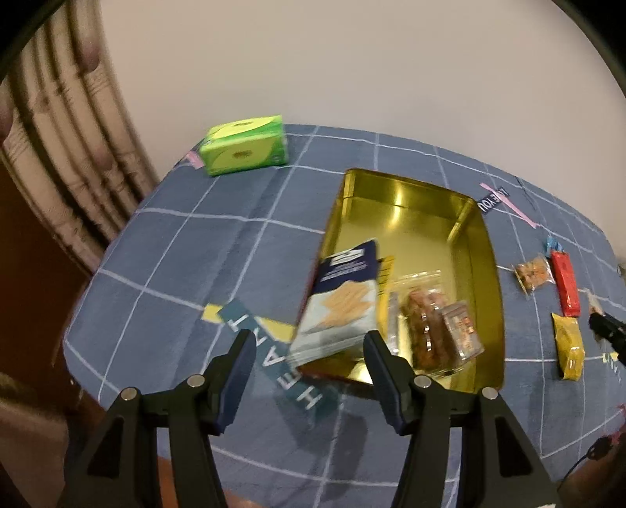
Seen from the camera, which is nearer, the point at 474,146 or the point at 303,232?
the point at 303,232

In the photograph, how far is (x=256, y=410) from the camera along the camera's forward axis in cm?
17.2

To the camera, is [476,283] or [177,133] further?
[177,133]

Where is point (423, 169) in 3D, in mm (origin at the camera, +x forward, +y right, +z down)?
(354, 198, -173)

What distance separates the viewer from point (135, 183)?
619 mm

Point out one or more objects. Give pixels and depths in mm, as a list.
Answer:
- tin (483, 250): 215 mm

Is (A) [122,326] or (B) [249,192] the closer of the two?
(A) [122,326]

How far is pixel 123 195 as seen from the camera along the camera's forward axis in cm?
57.9

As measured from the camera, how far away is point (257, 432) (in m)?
0.16

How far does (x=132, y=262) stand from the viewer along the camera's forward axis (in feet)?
0.87

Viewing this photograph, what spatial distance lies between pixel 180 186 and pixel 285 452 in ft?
1.32

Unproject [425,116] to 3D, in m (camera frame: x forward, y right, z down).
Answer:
(0.366, 0.233, -0.305)

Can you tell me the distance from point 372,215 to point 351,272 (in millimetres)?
134

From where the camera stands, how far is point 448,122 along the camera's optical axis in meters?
0.36

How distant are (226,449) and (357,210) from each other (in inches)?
11.67

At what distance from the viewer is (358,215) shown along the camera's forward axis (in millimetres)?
288

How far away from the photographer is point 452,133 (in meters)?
0.37

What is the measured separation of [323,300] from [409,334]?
9.8cm
